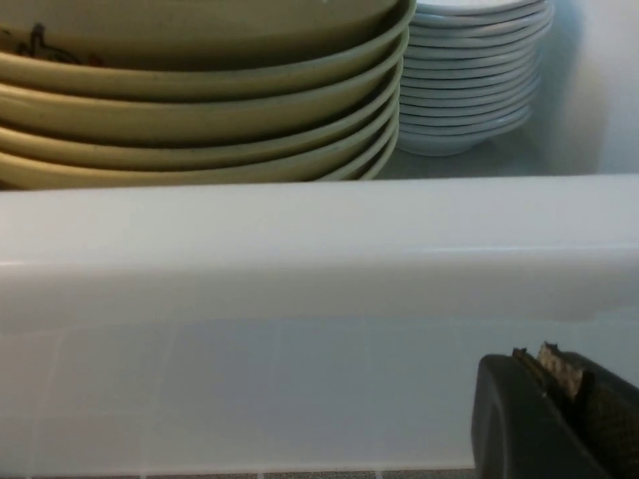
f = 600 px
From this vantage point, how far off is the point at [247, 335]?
142 millimeters
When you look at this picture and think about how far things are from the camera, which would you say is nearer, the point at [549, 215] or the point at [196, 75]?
the point at [549, 215]
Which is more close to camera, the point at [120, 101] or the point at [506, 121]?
the point at [120, 101]
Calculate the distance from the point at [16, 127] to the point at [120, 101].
41 millimeters
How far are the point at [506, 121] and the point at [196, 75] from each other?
269 millimeters
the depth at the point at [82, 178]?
199 millimeters
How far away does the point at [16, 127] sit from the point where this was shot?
200 millimeters
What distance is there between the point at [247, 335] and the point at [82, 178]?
95 millimeters
